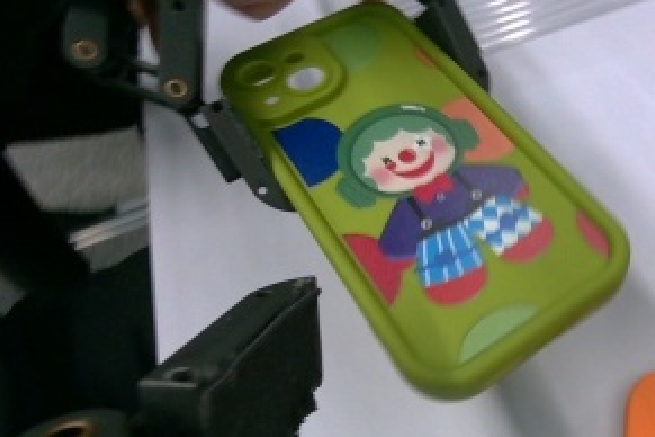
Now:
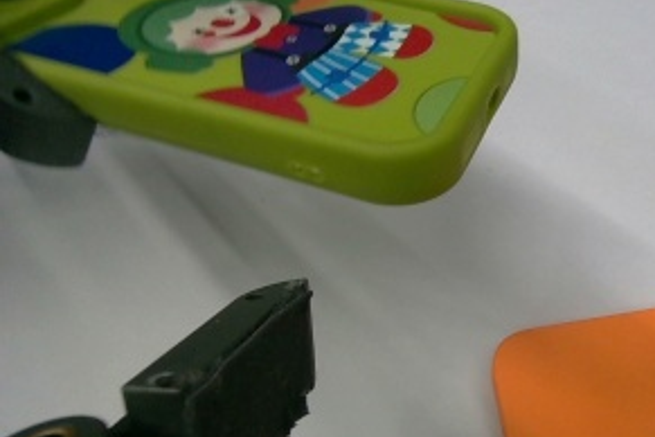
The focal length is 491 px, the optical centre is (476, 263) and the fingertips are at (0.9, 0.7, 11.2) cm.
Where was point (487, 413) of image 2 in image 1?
[613, 423]
